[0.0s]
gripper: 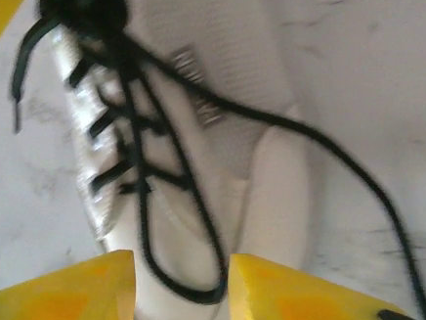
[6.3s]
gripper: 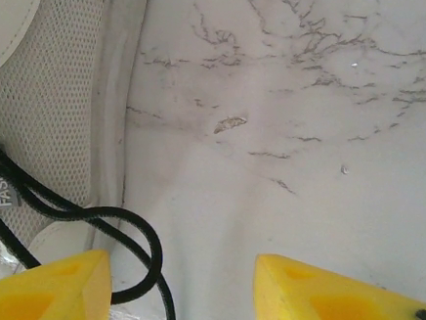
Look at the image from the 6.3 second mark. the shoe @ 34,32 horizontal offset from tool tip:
5 cm left
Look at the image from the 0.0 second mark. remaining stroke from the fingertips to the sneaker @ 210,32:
6 cm
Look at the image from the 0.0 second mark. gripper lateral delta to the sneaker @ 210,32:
1 cm right
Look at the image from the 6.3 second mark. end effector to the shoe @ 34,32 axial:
7 cm
